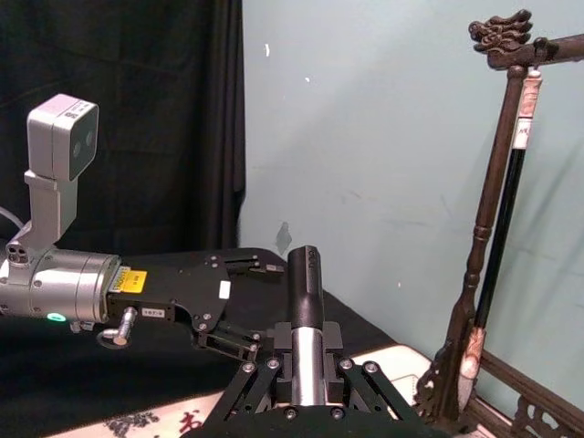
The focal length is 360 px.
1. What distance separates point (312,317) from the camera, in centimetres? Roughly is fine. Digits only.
16
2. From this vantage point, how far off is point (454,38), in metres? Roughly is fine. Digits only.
0.42
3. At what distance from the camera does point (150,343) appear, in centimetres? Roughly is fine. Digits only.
45
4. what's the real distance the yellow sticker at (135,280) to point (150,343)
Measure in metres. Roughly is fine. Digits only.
0.18
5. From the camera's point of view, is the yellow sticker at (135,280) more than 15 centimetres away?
Yes
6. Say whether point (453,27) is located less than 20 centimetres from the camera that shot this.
No
